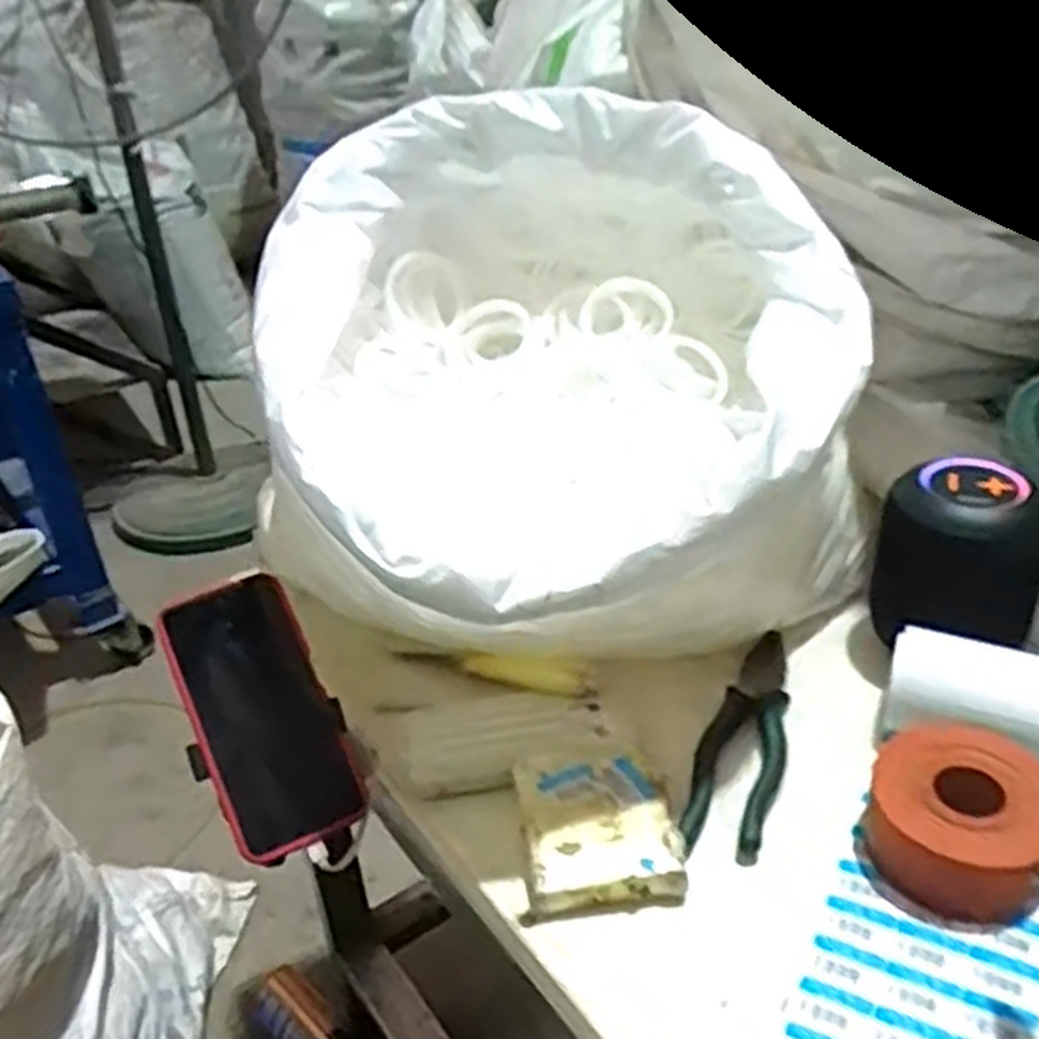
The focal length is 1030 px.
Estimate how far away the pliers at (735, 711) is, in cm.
65.4
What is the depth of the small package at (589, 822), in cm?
59.2
